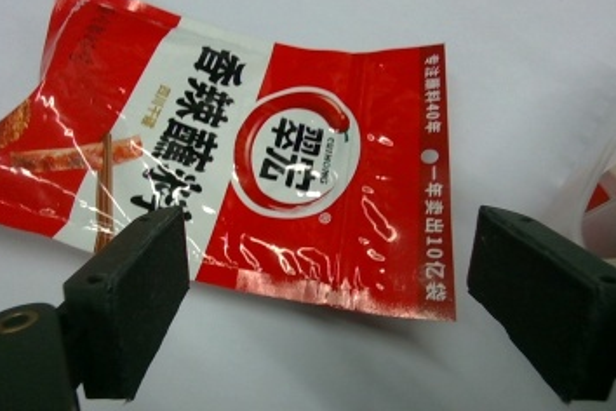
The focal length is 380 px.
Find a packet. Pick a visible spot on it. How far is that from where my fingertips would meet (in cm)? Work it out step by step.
Where the fingertips would meet: pixel (326, 223), depth ~ 11.2 cm
Packet: pixel (281, 136), depth ~ 19.7 cm
Forward = object depth - fingertip depth = 19.7 - 11.2 = 8.5 cm
Right of the fingertips ~ -1.7 cm
Down from the fingertips ~ -4.0 cm
Distance = sqrt(forward**2 + right**2 + down**2) = sqrt(8.5**2 + (-1.7)**2 + (-4.0)**2) = 9.5 cm
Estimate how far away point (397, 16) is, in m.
0.26
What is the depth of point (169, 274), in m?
0.09
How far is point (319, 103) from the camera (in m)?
0.21
